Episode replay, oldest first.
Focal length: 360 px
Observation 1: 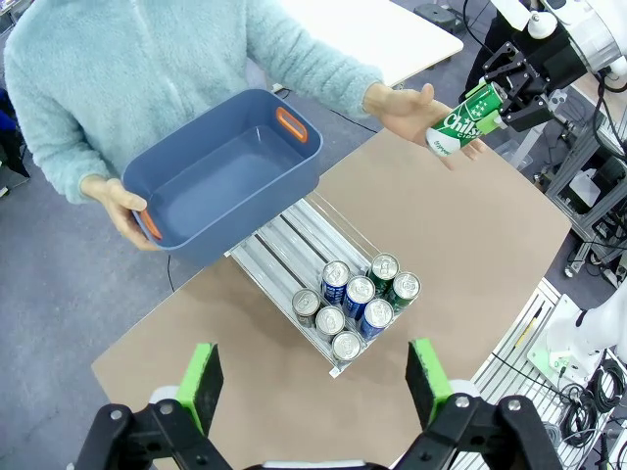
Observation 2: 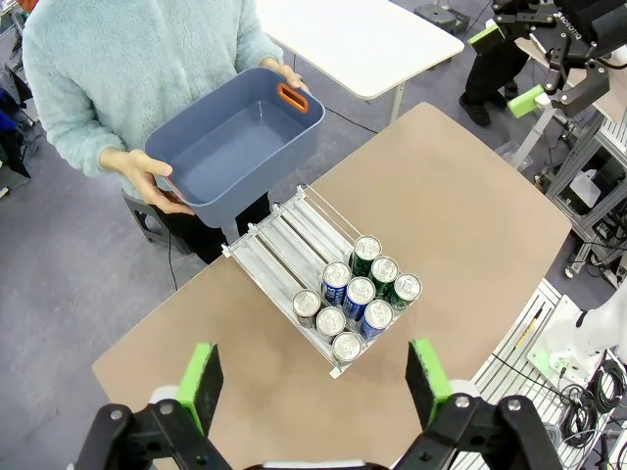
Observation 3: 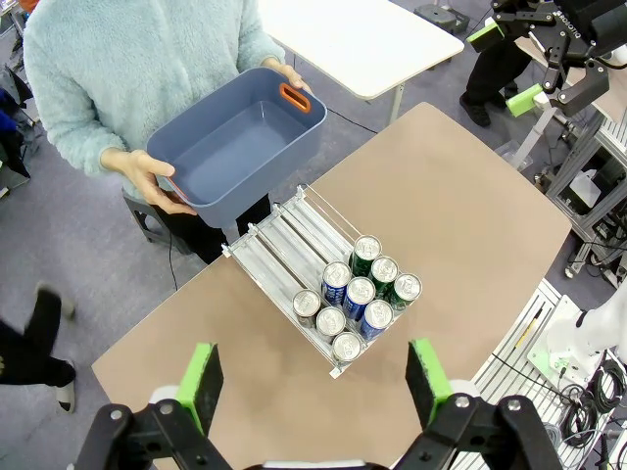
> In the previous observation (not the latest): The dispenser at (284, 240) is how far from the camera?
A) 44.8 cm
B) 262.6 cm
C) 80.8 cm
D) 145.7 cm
C)
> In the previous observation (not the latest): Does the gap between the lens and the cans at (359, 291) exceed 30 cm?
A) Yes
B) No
A)
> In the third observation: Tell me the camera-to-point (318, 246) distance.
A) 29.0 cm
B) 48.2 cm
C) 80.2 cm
C)
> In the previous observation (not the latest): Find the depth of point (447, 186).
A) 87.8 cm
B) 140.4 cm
A)
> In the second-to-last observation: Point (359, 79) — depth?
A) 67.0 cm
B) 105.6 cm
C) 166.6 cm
B)
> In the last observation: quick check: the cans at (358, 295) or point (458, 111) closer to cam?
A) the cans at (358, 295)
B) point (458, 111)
A)
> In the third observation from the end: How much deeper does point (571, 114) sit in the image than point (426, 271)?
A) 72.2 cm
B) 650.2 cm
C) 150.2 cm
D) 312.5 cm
C)
